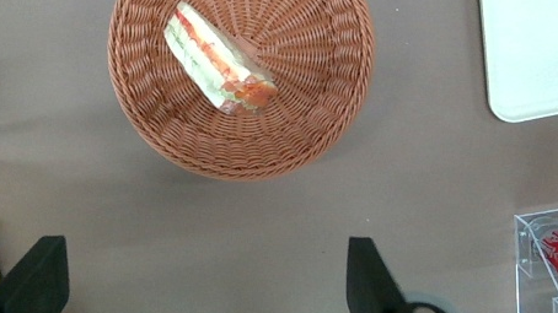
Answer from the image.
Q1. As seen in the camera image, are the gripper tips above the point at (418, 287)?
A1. Yes.

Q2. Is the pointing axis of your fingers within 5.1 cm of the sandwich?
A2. yes

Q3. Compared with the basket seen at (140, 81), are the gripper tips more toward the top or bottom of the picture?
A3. The gripper tips are nearer the bottom of the picture than the basket seen at (140, 81).

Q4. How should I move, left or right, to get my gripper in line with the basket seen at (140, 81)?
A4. Left for the basket.

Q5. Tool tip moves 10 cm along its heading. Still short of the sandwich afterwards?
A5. yes

